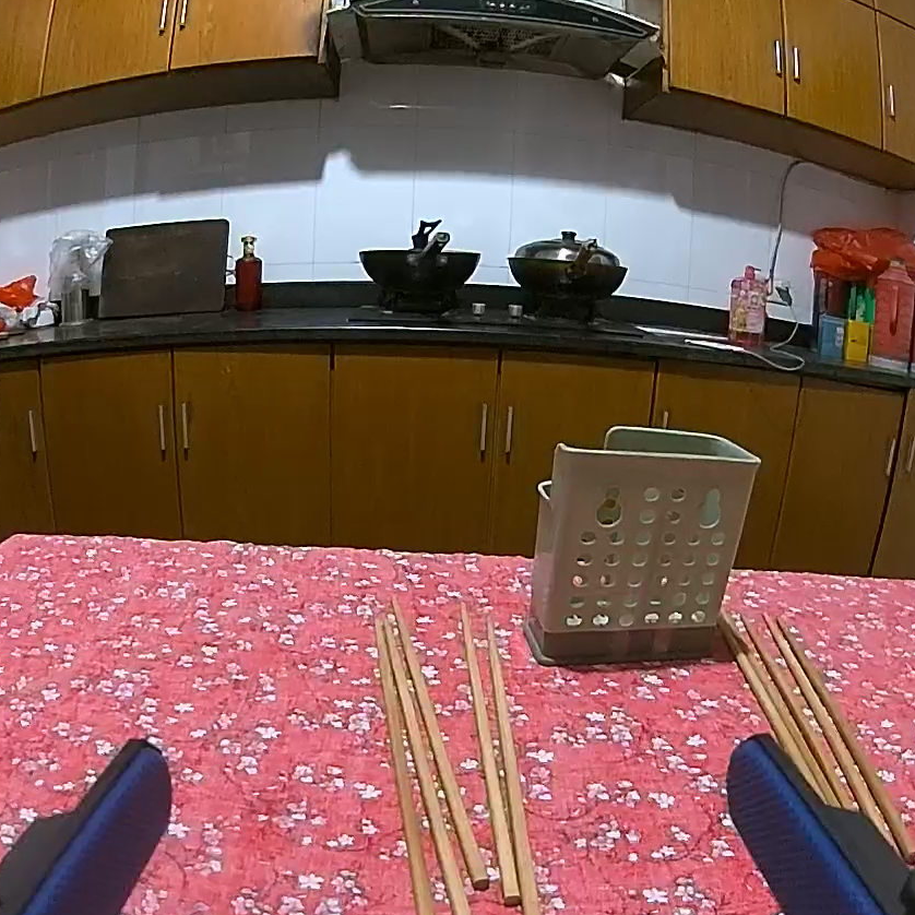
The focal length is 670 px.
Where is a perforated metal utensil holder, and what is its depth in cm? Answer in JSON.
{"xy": [640, 520], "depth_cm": 39.5}
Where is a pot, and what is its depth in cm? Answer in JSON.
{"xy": [561, 268], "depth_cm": 158.6}
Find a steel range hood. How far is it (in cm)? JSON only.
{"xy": [495, 7], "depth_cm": 124.4}
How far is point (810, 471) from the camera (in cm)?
162.0
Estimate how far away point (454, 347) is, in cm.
146.0
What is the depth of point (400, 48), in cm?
151.5
